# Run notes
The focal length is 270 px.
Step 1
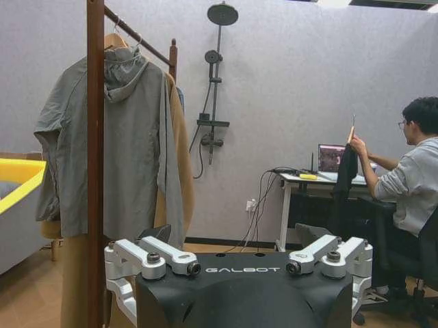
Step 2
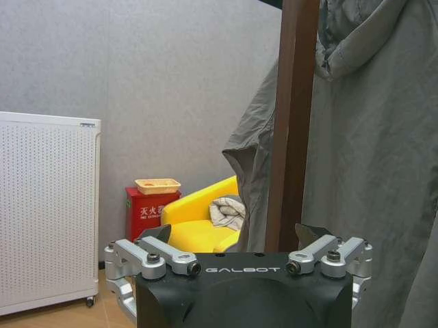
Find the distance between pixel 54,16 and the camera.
1.39 m
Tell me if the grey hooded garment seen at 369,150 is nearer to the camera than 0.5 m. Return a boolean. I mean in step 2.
true
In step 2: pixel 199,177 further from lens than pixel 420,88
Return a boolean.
true
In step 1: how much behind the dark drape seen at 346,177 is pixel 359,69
0.82 m
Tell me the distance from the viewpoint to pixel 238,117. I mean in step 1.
2.38 m
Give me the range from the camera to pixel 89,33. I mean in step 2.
1.47 m
